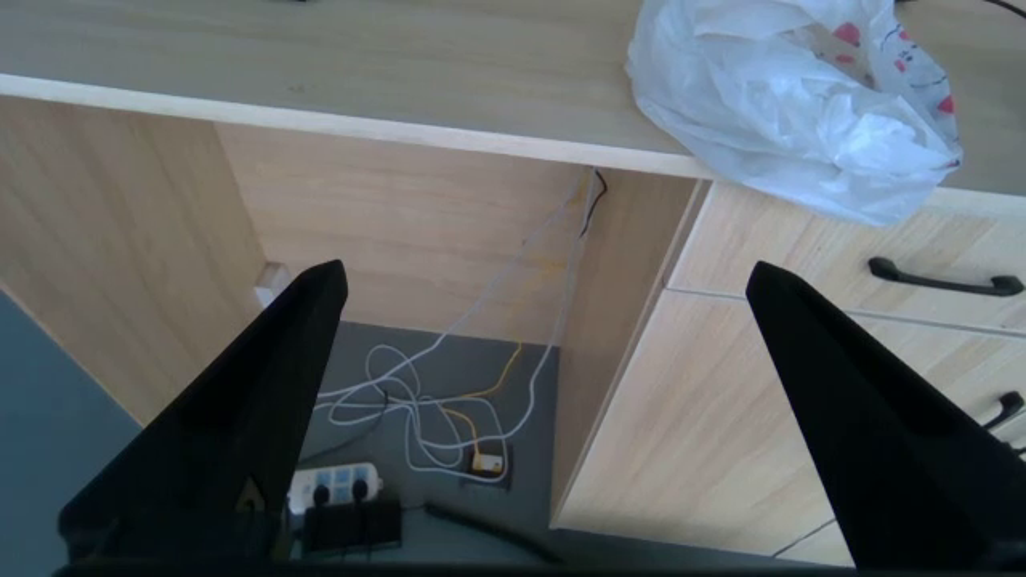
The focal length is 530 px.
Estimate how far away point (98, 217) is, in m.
0.751
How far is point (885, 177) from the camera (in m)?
0.344
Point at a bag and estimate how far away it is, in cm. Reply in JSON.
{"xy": [794, 96], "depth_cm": 32.9}
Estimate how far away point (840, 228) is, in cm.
44.0
